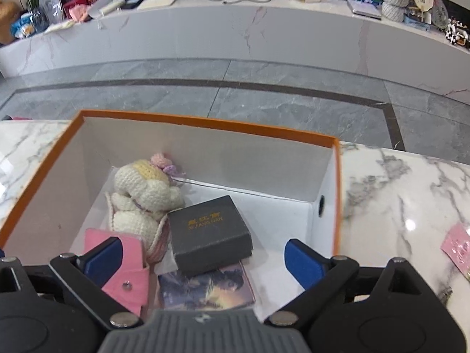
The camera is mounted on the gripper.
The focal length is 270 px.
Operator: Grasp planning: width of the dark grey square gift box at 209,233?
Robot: about 7.2 cm
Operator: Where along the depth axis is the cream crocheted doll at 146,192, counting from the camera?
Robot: about 27.7 cm
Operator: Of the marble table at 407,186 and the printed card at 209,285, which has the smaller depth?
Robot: the printed card
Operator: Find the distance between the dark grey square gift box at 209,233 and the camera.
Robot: about 25.2 cm
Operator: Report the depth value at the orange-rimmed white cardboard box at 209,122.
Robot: about 26.0 cm
